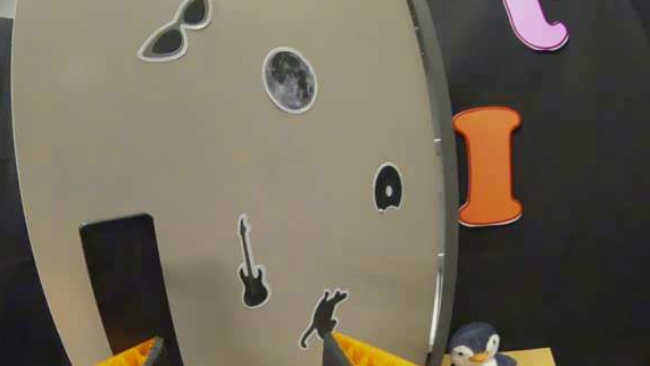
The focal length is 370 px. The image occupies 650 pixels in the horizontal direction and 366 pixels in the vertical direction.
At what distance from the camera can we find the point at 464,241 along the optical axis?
0.875m

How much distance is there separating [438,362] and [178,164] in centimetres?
44.4

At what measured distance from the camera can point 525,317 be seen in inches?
31.65

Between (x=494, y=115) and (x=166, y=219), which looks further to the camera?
(x=494, y=115)

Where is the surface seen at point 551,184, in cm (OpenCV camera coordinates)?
(53.7, 0.2, 75.4)

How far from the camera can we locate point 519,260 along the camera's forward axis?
80.8 centimetres

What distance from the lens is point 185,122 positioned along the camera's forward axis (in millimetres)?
161

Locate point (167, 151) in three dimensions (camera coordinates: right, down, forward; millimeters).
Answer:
(-69, -16, 154)

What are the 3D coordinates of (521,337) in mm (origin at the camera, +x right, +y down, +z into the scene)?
(546, 447, 808)

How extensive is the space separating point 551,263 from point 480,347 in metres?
0.334

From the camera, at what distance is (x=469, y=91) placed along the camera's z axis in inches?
31.83

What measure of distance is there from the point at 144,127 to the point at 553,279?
94.9 cm

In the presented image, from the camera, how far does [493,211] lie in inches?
32.71

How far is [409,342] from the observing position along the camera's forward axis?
36.5cm

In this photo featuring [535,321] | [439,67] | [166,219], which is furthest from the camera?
[535,321]

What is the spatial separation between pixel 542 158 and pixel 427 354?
1.931 ft

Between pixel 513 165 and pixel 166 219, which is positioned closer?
pixel 166 219

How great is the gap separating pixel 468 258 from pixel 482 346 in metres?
0.309

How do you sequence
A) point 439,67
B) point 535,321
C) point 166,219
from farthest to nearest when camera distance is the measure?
point 535,321 → point 439,67 → point 166,219

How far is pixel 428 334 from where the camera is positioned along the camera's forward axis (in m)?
0.409

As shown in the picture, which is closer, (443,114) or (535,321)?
(443,114)

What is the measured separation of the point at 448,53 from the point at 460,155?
27.4 centimetres

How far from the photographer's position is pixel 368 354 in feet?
0.422
